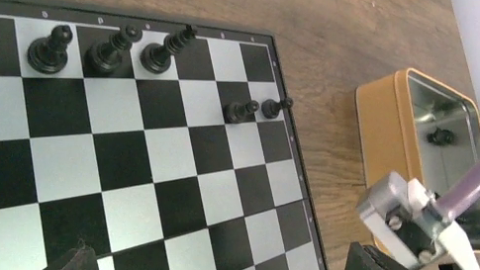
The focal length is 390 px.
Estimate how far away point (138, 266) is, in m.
0.206
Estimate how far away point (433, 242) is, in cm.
17.1
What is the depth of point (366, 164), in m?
0.394
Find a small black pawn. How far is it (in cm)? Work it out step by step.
Pixel: (46, 51)
Opposite edges: (44, 37), (63, 66)
Apparent span = sqrt((63 - 44)**2 + (66 - 37)**2) = 35 px
Real span ~ 1.7 cm
Depth = focal length * real span / apparent span = 390 * 1.7 / 35 = 18.9 cm
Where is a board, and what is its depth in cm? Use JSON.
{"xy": [29, 165], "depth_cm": 18.5}
